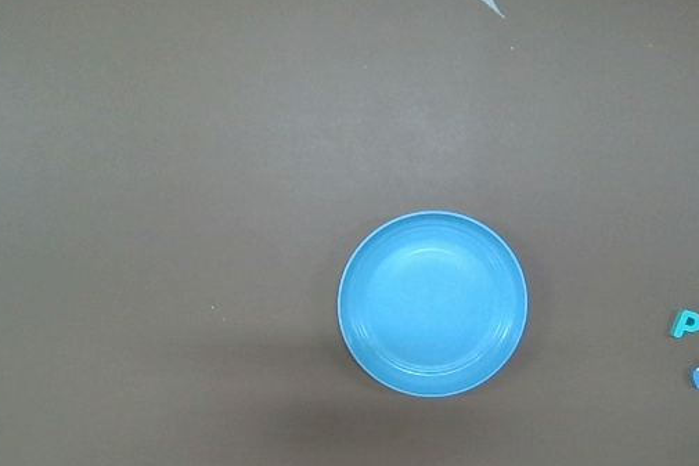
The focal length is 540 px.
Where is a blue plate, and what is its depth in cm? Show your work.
Pixel: (433, 292)
Edge pixels: (366, 370), (499, 237)
Size in pixels = √((499 − 366)² + (370 − 237)²) = 188 px
True size ≈ 19.6 cm
Distance = focal length × true size ÷ size in pixels = 540 × 19.6 ÷ 188 = 56.3 cm
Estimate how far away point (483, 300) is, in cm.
57.4
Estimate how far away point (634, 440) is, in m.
0.600
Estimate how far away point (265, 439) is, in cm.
61.6
